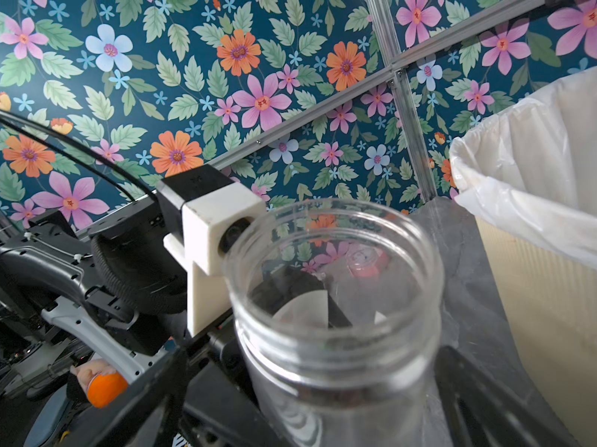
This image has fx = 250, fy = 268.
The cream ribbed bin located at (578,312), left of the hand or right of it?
Right

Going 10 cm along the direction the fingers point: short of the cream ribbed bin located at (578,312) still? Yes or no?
No

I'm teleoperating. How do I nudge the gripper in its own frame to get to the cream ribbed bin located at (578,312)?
18.5 cm to the right, 4.3 cm down, 6.5 cm forward

